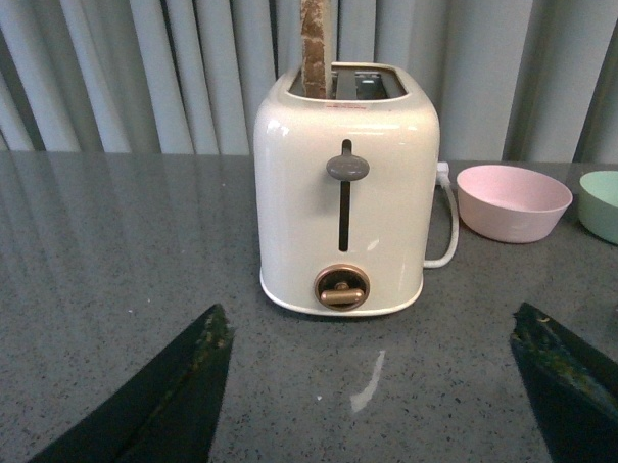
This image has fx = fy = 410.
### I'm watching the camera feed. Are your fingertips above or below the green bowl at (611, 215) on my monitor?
below

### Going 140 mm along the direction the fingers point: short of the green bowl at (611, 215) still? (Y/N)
Y

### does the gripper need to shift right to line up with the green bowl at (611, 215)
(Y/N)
Y

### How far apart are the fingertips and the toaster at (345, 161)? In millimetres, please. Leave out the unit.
137

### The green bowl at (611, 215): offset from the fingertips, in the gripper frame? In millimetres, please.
281 to the right, 129 down, 283 forward

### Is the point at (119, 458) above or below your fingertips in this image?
below

